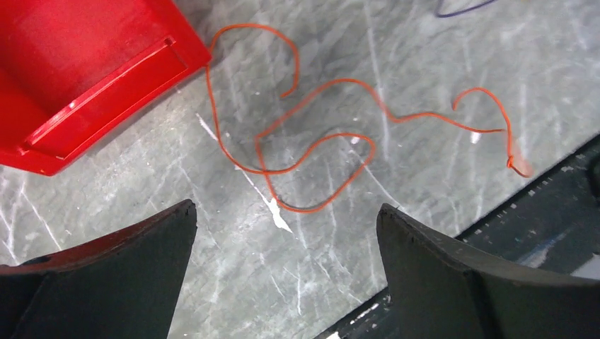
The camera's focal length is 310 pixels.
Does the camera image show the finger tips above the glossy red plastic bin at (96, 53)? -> No.
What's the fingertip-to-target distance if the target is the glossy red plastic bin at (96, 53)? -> 15.7 cm.
